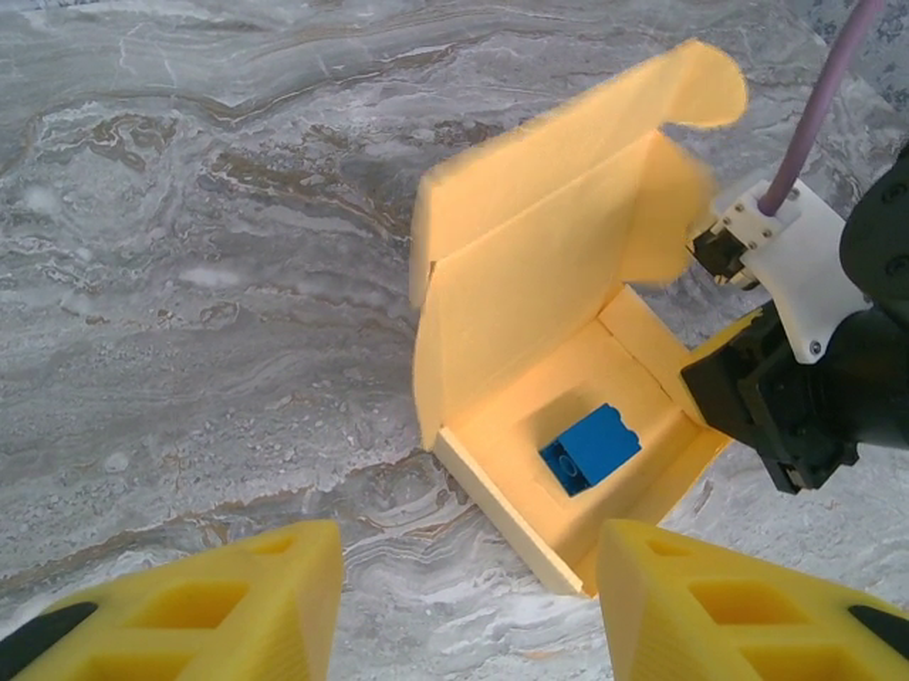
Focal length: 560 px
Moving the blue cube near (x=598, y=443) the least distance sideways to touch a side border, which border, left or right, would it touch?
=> Right
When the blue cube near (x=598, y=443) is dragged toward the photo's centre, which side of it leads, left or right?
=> Left
